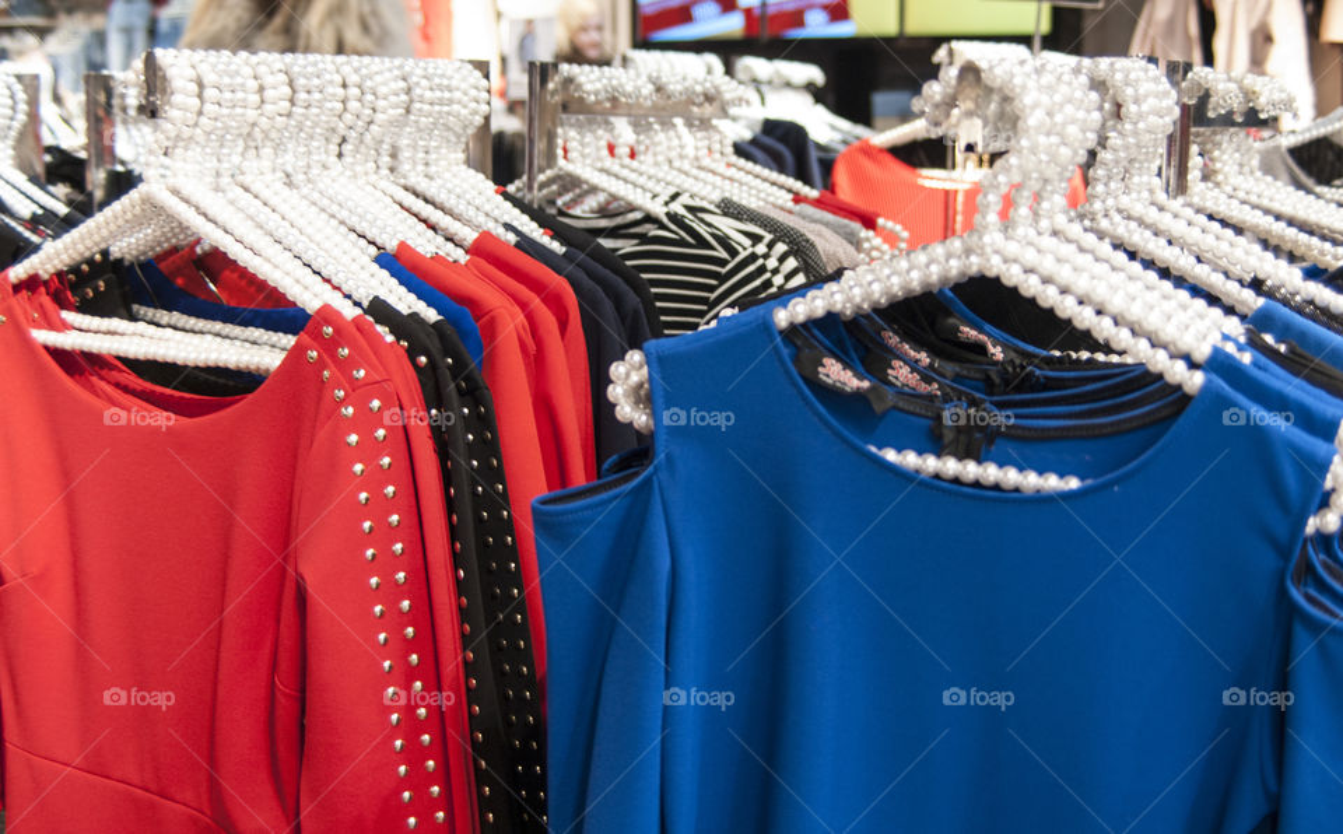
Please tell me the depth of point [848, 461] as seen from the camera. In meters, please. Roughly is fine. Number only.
1.3
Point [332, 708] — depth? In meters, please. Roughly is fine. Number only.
1.5
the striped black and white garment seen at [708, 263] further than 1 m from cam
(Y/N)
Y
